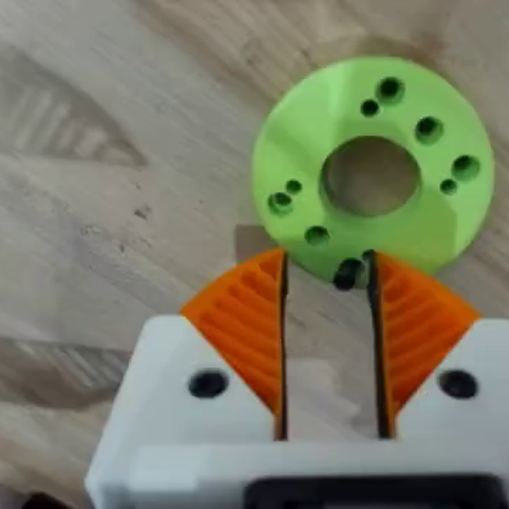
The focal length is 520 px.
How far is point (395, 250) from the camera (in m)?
0.197
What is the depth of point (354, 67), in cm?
17.0
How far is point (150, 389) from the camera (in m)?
0.113
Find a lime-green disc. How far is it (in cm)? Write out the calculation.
Pixel: (373, 96)
Edge pixels: (253, 176), (492, 156)
Size in the image = sqrt((492 - 253)**2 + (176 - 156)**2) = 240 px
True size ~ 8.5 cm
Depth = focal length * true size / size in the image = 520 * 8.5 / 240 = 18.4 cm
